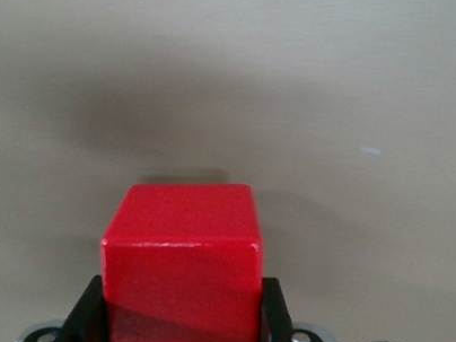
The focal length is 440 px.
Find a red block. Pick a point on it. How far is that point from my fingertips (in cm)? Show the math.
Where the fingertips would meet: pixel (184, 300), depth ≈ 16.4 cm
Red block: pixel (180, 243), depth ≈ 13.5 cm
Forward = object depth - fingertip depth = 13.5 - 16.4 = -2.9 cm
Right of the fingertips ≈ 0.0 cm
Down from the fingertips ≈ -2.9 cm
Distance = sqrt(forward^2 + right^2 + down^2) = sqrt((-2.9)^2 + 0.0^2 + (-2.9)^2) = 4.1 cm
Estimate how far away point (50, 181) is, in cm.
20.2
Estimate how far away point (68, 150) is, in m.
0.198
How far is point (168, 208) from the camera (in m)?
0.159
